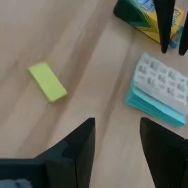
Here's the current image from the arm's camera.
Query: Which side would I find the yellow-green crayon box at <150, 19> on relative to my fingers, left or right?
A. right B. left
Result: A
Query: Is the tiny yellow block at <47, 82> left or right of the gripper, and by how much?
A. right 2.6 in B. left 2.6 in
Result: B
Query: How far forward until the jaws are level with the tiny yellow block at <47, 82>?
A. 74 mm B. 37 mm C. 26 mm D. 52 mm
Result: A
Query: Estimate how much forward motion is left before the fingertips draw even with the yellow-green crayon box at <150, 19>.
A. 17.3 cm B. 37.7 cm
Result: A
